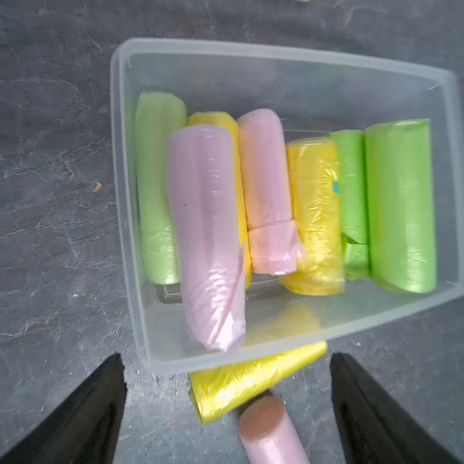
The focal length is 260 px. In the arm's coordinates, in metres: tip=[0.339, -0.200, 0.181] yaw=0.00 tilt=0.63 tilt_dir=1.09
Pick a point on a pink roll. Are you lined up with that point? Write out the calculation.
Pink roll: pixel (201, 184)
Where the gripper would land if it went straight down: (184, 315)
Error right in the picture ≈ 0.007 m
Error up in the picture ≈ 0.081 m
Picture right, in the arm's axes = (cos(yaw), sin(yaw)) = (cos(0.00), sin(0.00)) = (1.000, 0.000)
Picture up, in the arm's axes = (-sin(yaw), cos(yaw)) = (0.000, 1.000)
Move = error right · picture right + error up · picture up = 0.007 · (1.000, 0.000) + 0.081 · (0.000, 1.000) = (0.007, 0.081) m
Target = tip + move = (0.339, -0.200) + (0.007, 0.081) = (0.346, -0.119) m
Distance to move = √(0.007² + 0.081²) = 0.081 m
Lined up (within 0.02 m)? 0.081 ≥ 0.02, so no
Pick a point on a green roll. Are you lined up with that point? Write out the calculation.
Green roll: pixel (397, 142)
Where the gripper would land if it went straight down: (184, 315)
Error right in the picture ≈ 0.183 m
Error up in the picture ≈ 0.129 m
Picture right, in the arm's axes = (cos(yaw), sin(yaw)) = (cos(0.00), sin(0.00)) = (1.000, 0.000)
Picture up, in the arm's axes = (-sin(yaw), cos(yaw)) = (0.000, 1.000)
Move = error right · picture right + error up · picture up = 0.183 · (1.000, 0.000) + 0.129 · (0.000, 1.000) = (0.183, 0.129) m
Target = tip + move = (0.339, -0.200) + (0.183, 0.129) = (0.522, -0.071) m
Distance to move = √(0.183² + 0.129²) = 0.224 m
Lined up (within 0.02 m)? 0.224 ≥ 0.02, so no
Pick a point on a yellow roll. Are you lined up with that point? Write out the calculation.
Yellow roll: pixel (317, 277)
Where the gripper would land if it went straight down: (184, 315)
Error right in the picture ≈ 0.124 m
Error up in the picture ≈ 0.017 m
Picture right, in the arm's axes = (cos(yaw), sin(yaw)) = (cos(0.00), sin(0.00)) = (1.000, 0.000)
Picture up, in the arm's axes = (-sin(yaw), cos(yaw)) = (0.000, 1.000)
Move = error right · picture right + error up · picture up = 0.124 · (1.000, 0.000) + 0.017 · (0.000, 1.000) = (0.124, 0.017) m
Target = tip + move = (0.339, -0.200) + (0.124, 0.017) = (0.463, -0.183) m
Distance to move = √(0.124² + 0.017²) = 0.125 m
Lined up (within 0.02 m)? 0.125 ≥ 0.02, so no
